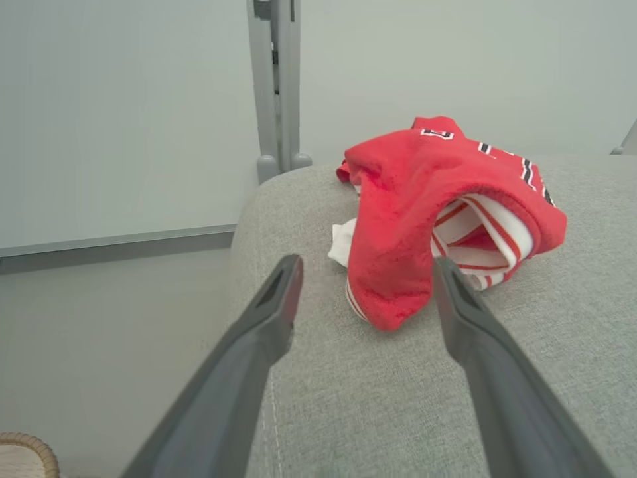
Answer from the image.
Query: Depth of point column 177, row 300 from the viewer, in metres? Answer in JSON.
Result: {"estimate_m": 0.668}
Query: closest to cam between point column 607, row 80 and point column 507, row 406? Answer in JSON.
Result: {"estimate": "point column 507, row 406"}
Query: Need the camera-distance difference: point column 99, row 354 minus point column 203, row 390. [metres] Answer in JSON.
Result: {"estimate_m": 0.513}
